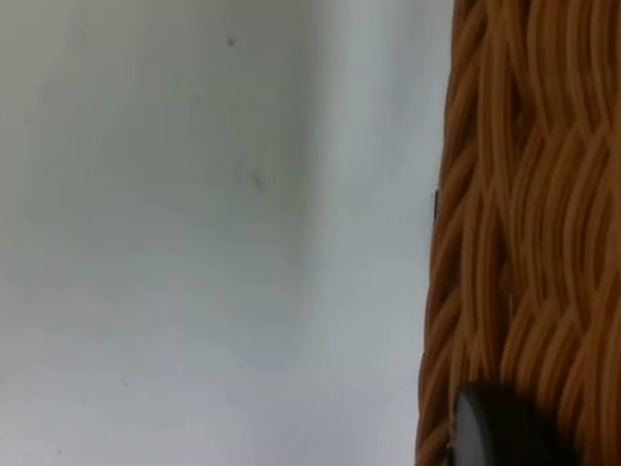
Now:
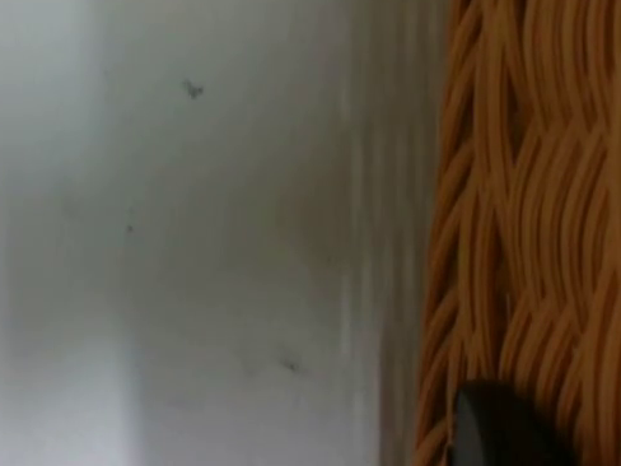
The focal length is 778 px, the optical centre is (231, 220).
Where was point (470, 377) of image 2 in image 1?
on the gripper
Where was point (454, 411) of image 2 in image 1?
on the gripper
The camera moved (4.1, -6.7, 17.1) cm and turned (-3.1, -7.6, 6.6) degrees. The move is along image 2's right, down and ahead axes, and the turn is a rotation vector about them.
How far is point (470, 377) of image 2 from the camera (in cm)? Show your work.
Same point in image 1: it moves with the camera, so can't triangulate
Depth ≈ 13.0 cm
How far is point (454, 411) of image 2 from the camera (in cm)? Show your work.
Same point in image 1: it moves with the camera, so can't triangulate
Depth ≈ 12.9 cm
